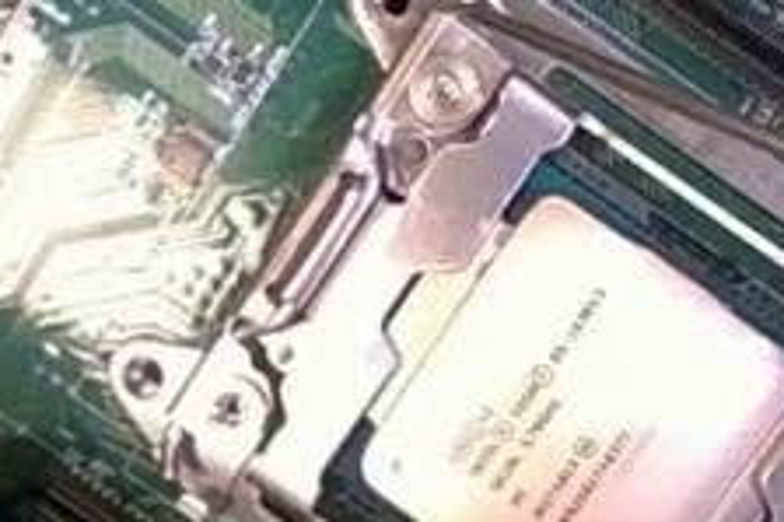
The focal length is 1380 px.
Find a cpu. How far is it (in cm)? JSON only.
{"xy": [579, 415], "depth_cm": 16.1}
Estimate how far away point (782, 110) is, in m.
0.16
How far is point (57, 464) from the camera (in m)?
0.18
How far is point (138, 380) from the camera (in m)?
0.17
